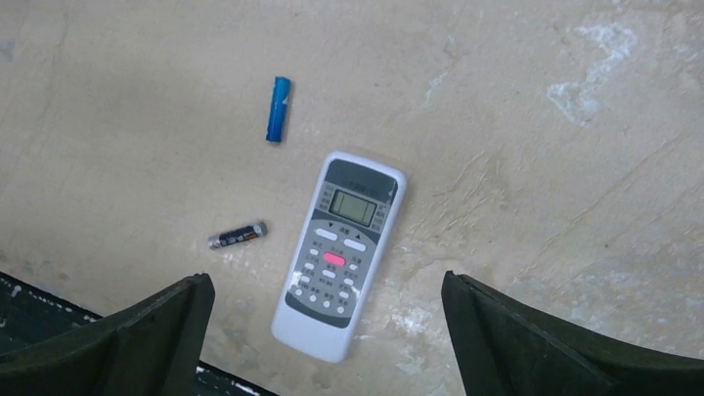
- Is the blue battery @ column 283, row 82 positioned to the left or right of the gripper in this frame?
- Left.
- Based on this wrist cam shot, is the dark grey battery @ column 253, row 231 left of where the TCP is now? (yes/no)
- Yes.
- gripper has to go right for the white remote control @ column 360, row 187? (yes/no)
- Yes.
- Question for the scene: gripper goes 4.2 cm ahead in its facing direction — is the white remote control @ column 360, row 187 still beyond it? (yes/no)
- Yes.
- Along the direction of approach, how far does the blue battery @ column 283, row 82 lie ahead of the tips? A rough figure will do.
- 6 in.
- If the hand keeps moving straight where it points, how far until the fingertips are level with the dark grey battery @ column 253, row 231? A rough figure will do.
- 4 in.
